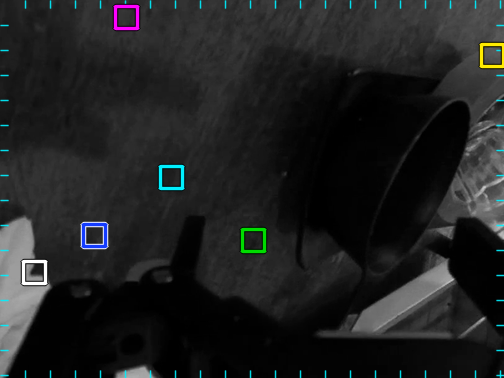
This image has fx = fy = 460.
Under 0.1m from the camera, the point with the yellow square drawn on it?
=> no
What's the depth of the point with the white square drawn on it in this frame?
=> about 0.189m
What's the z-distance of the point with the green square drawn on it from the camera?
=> about 0.253m
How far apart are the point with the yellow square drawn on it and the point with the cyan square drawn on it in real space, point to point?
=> about 0.184m
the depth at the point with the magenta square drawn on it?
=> about 0.168m
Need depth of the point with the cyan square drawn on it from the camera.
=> about 0.207m
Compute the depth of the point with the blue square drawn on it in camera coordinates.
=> about 0.198m
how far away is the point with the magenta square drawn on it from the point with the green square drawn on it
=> about 0.135m
